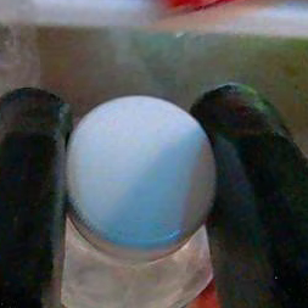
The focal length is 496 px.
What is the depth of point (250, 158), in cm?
7.3
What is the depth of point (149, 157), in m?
0.08
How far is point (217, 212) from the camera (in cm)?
8.3
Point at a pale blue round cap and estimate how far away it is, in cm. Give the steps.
Location: (140, 172)
Opposite edges: (141, 96), (141, 257)
Span in pixels = 257 - 96 = 161 px
Actual span: about 2.7 cm
Distance = focal length * actual span / span in pixels = 496 * 2.7 / 161 = 8.3 cm
